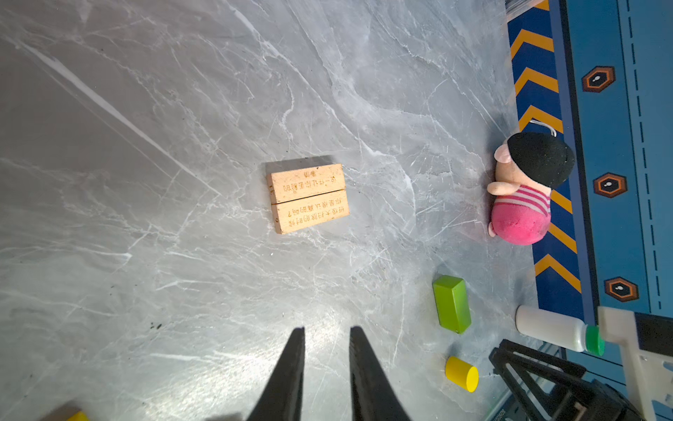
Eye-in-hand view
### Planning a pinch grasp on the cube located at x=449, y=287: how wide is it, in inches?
1.6

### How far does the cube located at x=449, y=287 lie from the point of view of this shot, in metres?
0.308

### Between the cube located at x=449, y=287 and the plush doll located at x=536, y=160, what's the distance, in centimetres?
24.7

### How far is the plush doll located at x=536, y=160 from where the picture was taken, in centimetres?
37.2

